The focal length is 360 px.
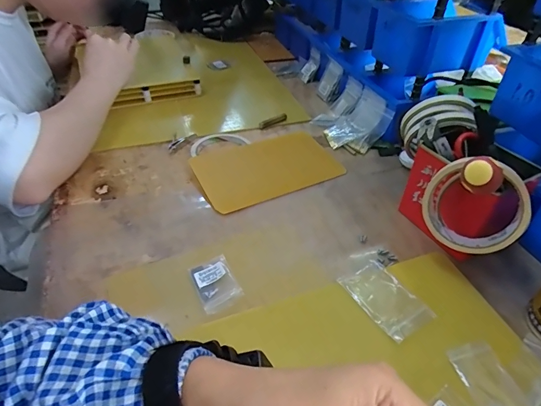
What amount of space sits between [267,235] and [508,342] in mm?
260

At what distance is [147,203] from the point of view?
0.46 metres

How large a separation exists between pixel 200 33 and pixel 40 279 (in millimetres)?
834

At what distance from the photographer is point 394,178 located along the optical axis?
1.675 ft

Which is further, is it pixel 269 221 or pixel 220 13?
pixel 220 13

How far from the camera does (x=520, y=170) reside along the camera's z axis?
1.239ft

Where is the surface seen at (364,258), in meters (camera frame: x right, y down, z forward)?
(0.104, 0.061, 0.397)

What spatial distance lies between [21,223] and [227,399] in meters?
0.66

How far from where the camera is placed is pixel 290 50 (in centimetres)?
89.1

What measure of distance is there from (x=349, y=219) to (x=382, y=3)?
1.144 ft

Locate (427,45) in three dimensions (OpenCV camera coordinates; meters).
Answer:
(0.212, -0.212, 0.476)

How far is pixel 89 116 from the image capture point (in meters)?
0.54

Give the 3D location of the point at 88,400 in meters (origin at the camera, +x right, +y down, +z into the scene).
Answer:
(-0.101, 0.110, 0.206)

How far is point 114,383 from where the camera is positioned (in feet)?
0.67

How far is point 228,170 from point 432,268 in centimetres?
27.9

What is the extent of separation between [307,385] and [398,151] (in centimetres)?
45.1

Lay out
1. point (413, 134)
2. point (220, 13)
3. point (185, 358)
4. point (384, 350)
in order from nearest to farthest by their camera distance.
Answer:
point (185, 358)
point (384, 350)
point (413, 134)
point (220, 13)

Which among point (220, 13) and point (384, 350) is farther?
point (220, 13)

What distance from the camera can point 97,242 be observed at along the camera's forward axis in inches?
16.41

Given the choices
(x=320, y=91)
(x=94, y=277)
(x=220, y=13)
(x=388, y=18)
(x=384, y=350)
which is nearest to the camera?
(x=384, y=350)

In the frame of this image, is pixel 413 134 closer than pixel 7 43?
Yes

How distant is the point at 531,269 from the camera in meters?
0.39

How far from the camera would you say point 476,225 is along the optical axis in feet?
1.19
